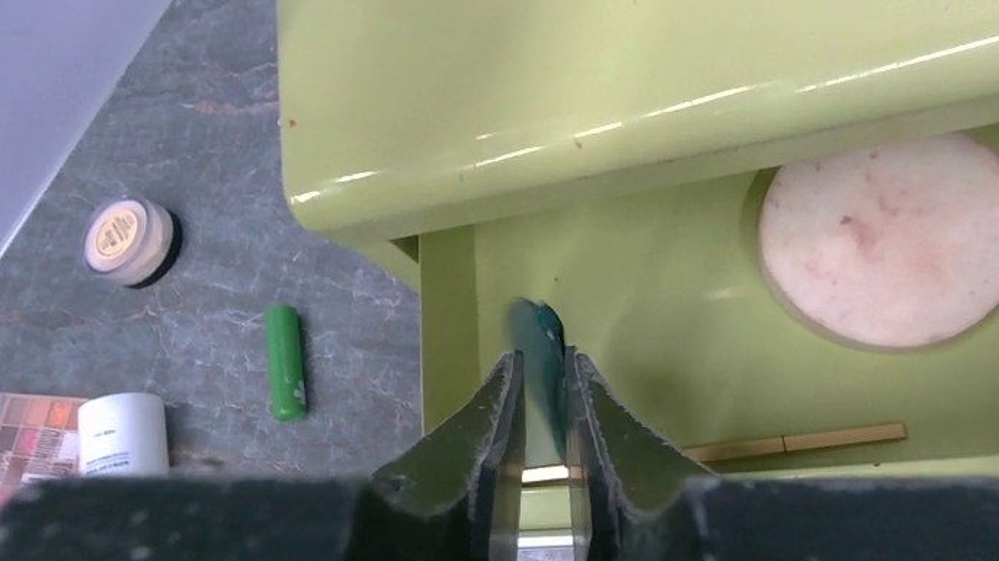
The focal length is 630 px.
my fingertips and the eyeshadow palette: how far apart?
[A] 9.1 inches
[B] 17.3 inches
B

